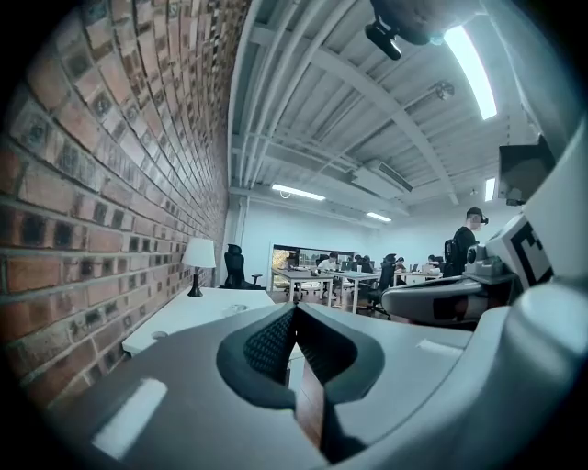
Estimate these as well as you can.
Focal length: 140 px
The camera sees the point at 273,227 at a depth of 3991 mm.
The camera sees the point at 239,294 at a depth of 913 mm.
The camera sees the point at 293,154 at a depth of 2354 mm.
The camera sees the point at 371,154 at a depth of 2158 mm.
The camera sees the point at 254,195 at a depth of 3200 mm.
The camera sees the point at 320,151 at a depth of 1965 mm.
